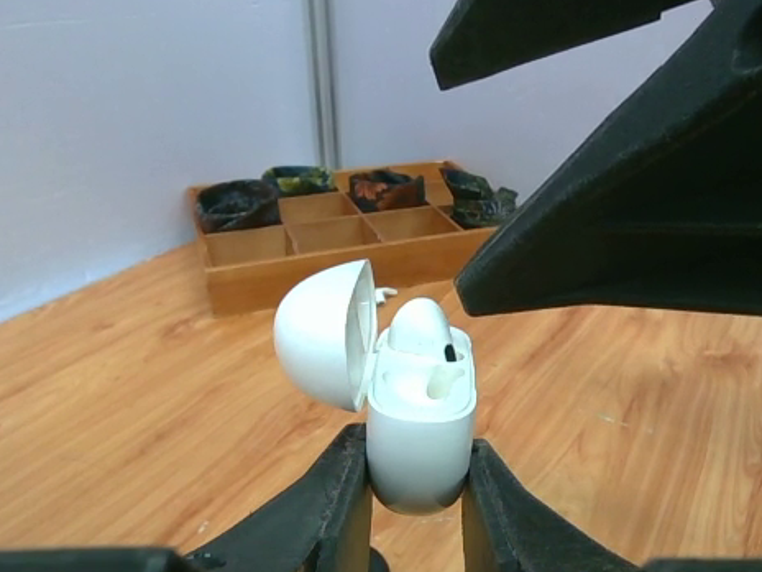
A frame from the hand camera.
how wide the earbud at 419,331 is?
Answer:
Probably around 1.2 centimeters.
Judging from the image, how far is the earbud at 419,331 from the white charging case at 332,350?
Answer:
About 2.2 centimeters, straight-line.
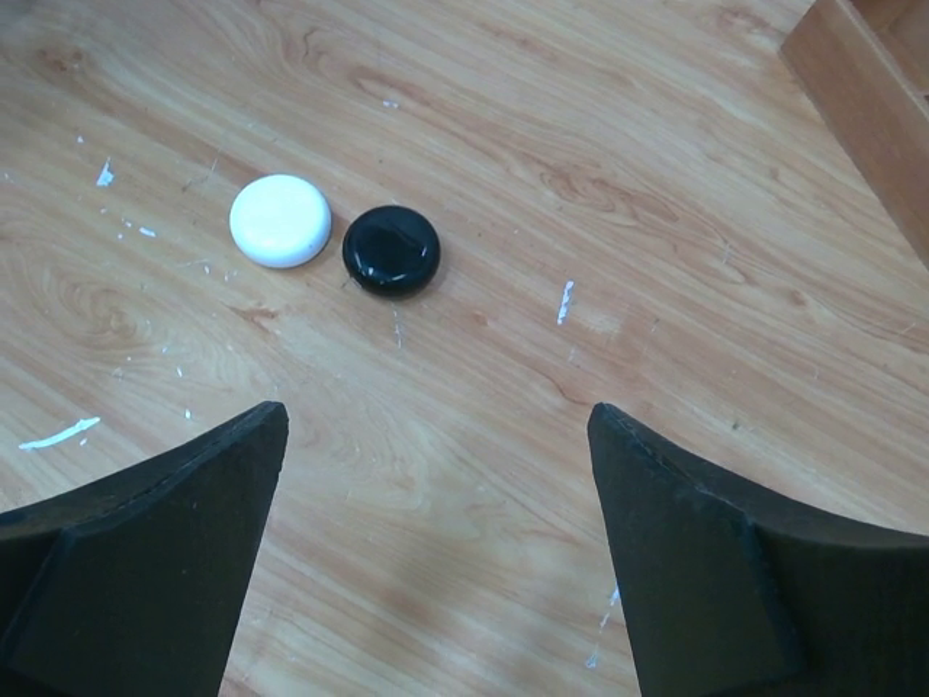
how wide the white puck at 279,217 is?
Answer:
Probably around 4.9 centimeters.
Judging from the image, how far is the black disc at 392,250 from the white puck at 279,217?
Answer:
About 5.8 centimeters, straight-line.
